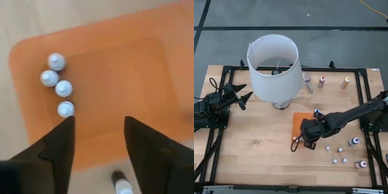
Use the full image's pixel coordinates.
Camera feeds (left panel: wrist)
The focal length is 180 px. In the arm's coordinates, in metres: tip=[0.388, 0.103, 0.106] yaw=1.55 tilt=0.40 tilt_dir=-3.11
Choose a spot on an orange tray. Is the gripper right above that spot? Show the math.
Orange tray: at (130, 76)
Going straight down, the gripper lands at: (97, 115)
Offset right in the picture ≈ 0.043 m
Offset up in the picture ≈ 0.051 m
Picture right, in the arm's axes = (cos(yaw), sin(yaw)) = (cos(1.55), sin(1.55)) = (0.021, 1.000)
Picture up, in the arm's axes = (-sin(yaw), cos(yaw)) = (-1.000, 0.021)
Move = offset right * picture right + offset up * picture up = 0.043 * (0.021, 1.000) + 0.051 * (-1.000, 0.021) = (-0.050, 0.044) m
Goal = tip + move = (0.388, 0.103) + (-0.050, 0.044) = (0.338, 0.147) m
Length of the move = sqrt((-0.050)^2 + 0.044^2) = 0.067 m
Lined up (within 0.02 m)? 0.067 >= 0.02, so no
